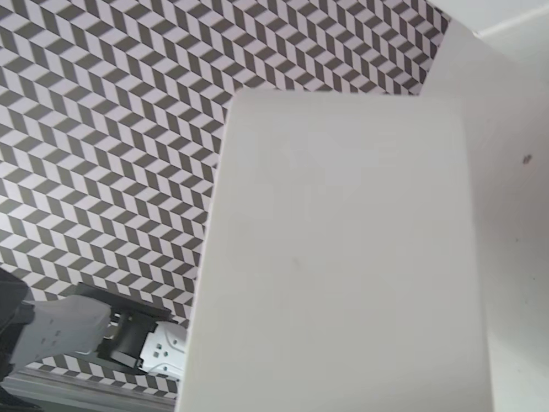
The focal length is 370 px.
**Question:** The spot at (138, 173) vs the spot at (344, 252): is the first one farther from the camera? (Y/N)
**Answer:** Y

**Question:** how far away is the spot at (47, 383) from the camera in this shot
Answer in cm. Roughly is fine. Write numbers in words.
**Answer:** sixty-three centimetres

**Question:** Does the camera see the spot at (40, 231) at a greater distance than the spot at (377, 298)? (Y/N)
**Answer:** Y

**Question:** How far is the spot at (377, 298) to the spot at (40, 231), in cm? Roughly is fine. Write numbers in words.
**Answer:** sixty-six centimetres

**Question:** Quick one: the spot at (530, 33) nearer the lens than the spot at (443, 168)? (Y/N)
**Answer:** N

**Question:** How far apart are the spot at (47, 383) and the spot at (138, 173) in real space, point to point, in cm? Roughly is fine. Write numbers in words.
**Answer:** thirty-six centimetres

